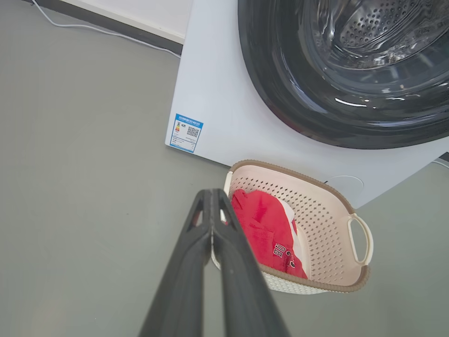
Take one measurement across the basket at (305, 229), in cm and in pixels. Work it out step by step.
True size: about 30.3 cm
Edges: (277, 166), (333, 291)
Apparent size = sqrt((333 - 277)^2 + (291 - 166)^2) = 137 px
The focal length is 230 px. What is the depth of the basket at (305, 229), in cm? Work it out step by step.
Distance from the camera = focal length * true size / apparent size = 230 * 30.3 / 137 = 50.9 cm
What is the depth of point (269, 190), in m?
0.653
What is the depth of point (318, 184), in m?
0.579
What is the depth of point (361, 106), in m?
0.494
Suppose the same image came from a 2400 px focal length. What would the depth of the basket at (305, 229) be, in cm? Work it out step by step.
Distance from the camera = focal length * true size / apparent size = 2400 * 30.3 / 137 = 530.8 cm
